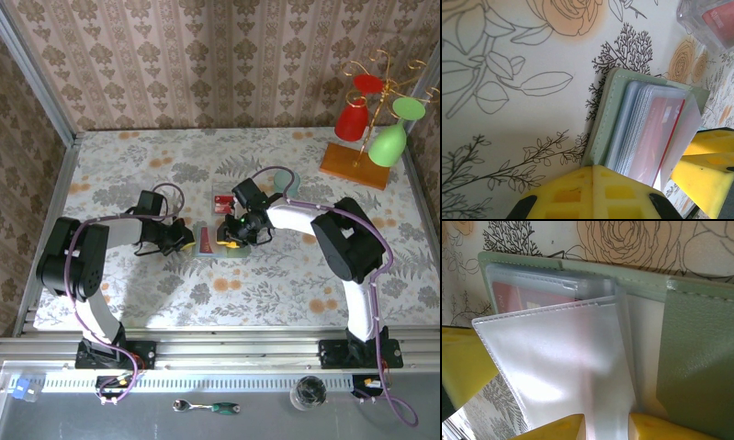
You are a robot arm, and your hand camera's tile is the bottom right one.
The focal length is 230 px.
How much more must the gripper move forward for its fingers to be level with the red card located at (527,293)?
about 2.0 centimeters
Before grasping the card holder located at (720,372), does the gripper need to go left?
no
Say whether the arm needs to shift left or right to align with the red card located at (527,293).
left
